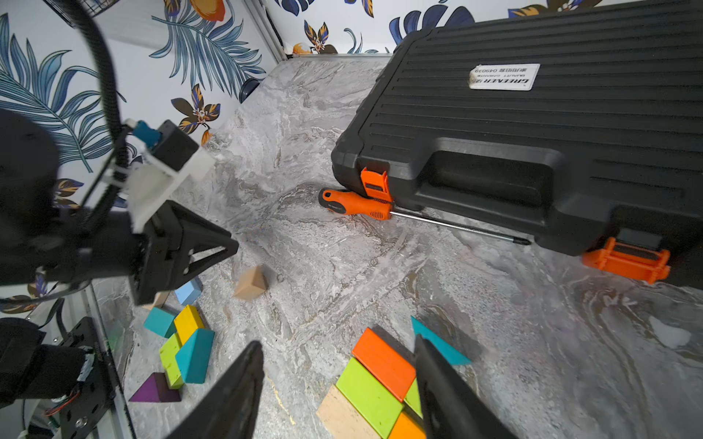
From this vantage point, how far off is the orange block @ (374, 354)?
Around 24.5 centimeters.

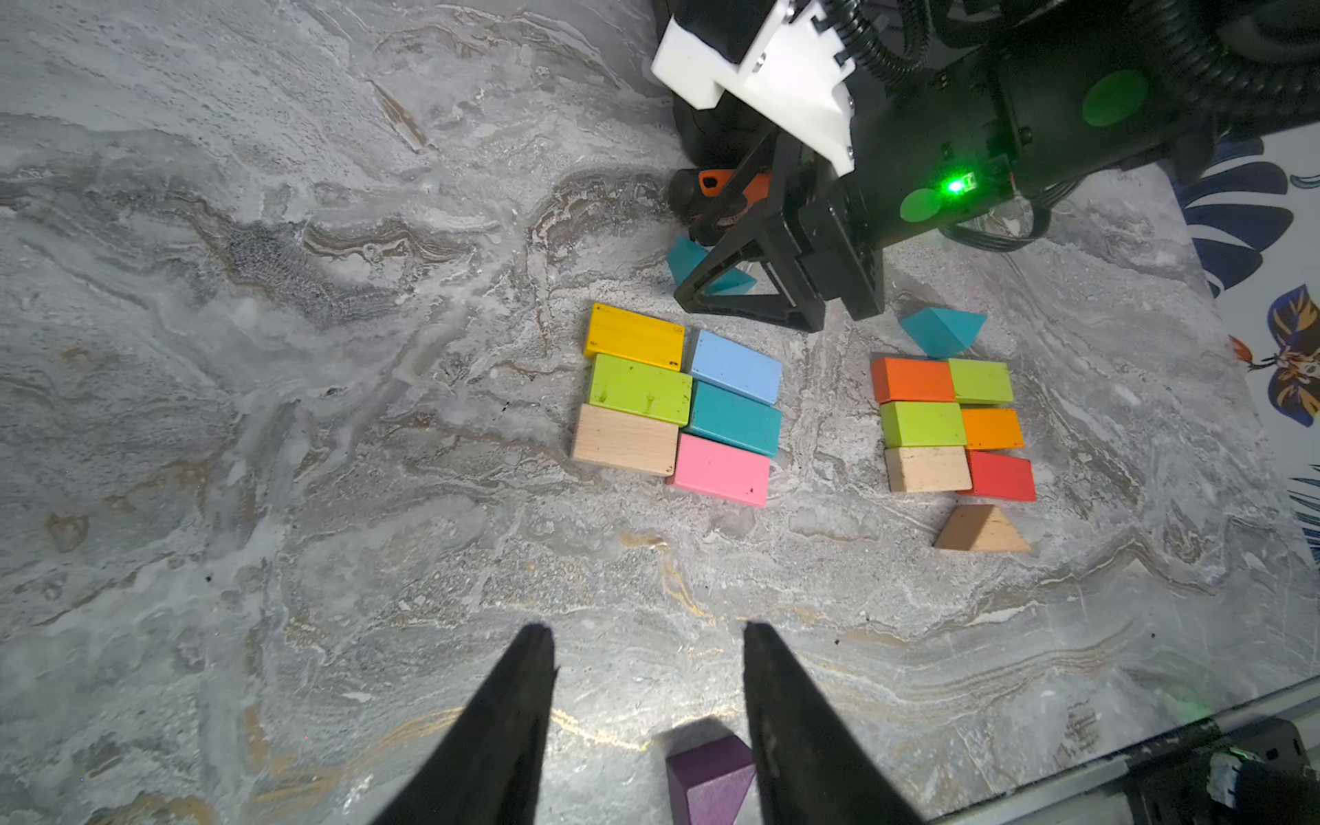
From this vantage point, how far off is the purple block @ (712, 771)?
Around 22.8 centimeters.

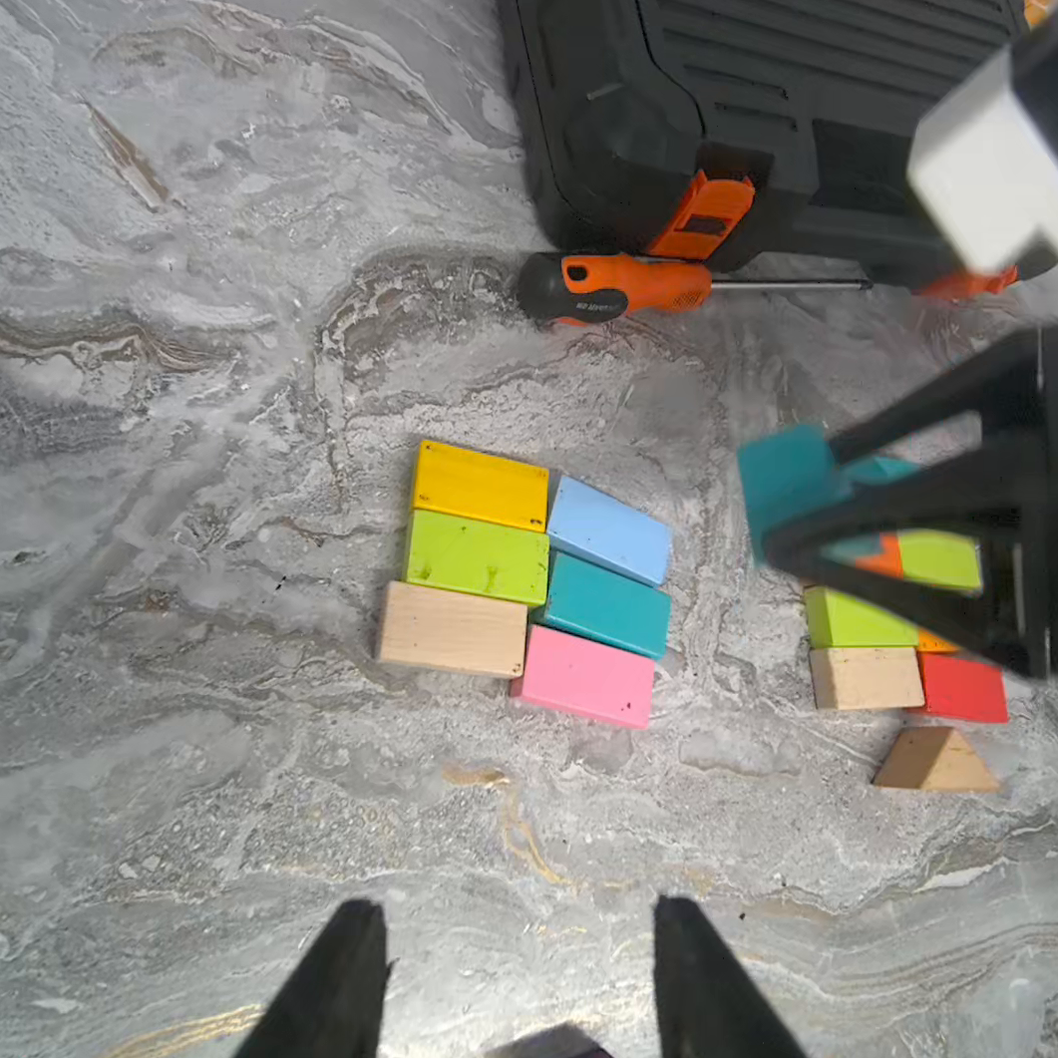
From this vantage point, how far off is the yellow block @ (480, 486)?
Around 28.8 centimeters.

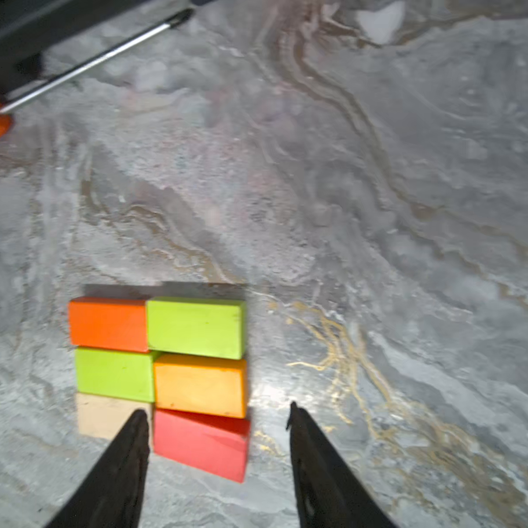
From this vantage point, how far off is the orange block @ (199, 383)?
Around 18.0 centimeters.

